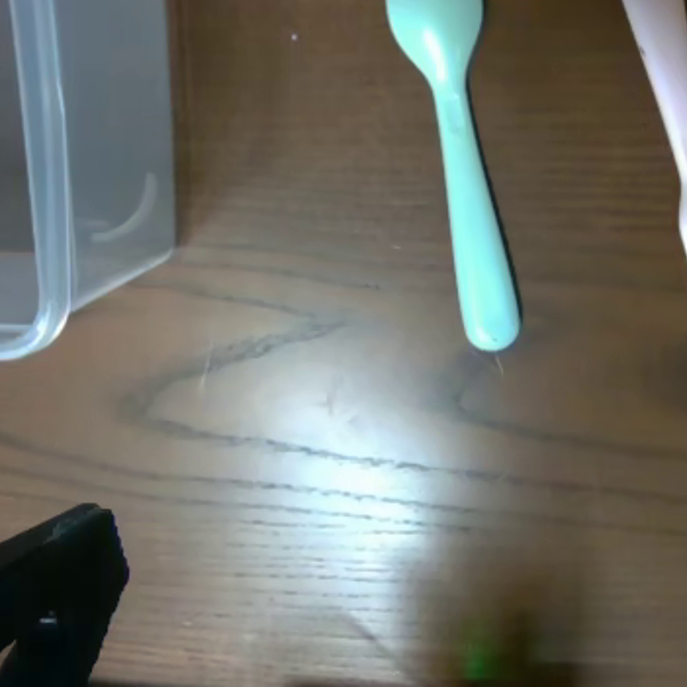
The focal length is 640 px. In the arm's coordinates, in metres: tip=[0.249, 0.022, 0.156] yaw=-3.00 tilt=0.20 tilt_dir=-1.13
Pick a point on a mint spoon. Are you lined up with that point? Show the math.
Mint spoon: at (460, 159)
Where the gripper would land: (442, 319)
Offset right in the image ≈ 0.006 m
Offset up in the image ≈ 0.063 m
Image right, in the arm's axes = (cos(yaw), sin(yaw)) = (cos(-3.00), sin(-3.00)) = (-0.990, -0.141)
Image up, in the arm's axes = (-sin(yaw), cos(yaw)) = (0.141, -0.990)
Move = offset right × image right + offset up × image up = 0.006 × (-0.990, -0.141) + 0.063 × (0.141, -0.990) = (0.003, -0.063) m
Target = tip + move = (0.249, 0.022) + (0.003, -0.063) = (0.252, -0.041) m
Length of the move = √(0.003² + (-0.063)²) = 0.063 m
Lined up (within 0.02 m)? 0.063 ≥ 0.02, so no
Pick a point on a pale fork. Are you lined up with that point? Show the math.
Pale fork: at (686, 159)
Where the gripper would land: (442, 319)
Offset right in the image ≈ 0.088 m
Offset up in the image ≈ 0.063 m
Image right, in the arm's axes = (cos(yaw), sin(yaw)) = (cos(-3.00), sin(-3.00)) = (-0.990, -0.141)
Image up, in the arm's axes = (-sin(yaw), cos(yaw)) = (0.141, -0.990)
Move = offset right × image right + offset up × image up = 0.088 × (-0.990, -0.141) + 0.063 × (0.141, -0.990) = (-0.078, -0.075) m
Target = tip + move = (0.249, 0.022) + (-0.078, -0.075) = (0.171, -0.053) m
Length of the move = √((-0.078)² + (-0.075)²) = 0.108 m
Lined up (within 0.02 m)? 0.108 ≥ 0.02, so no
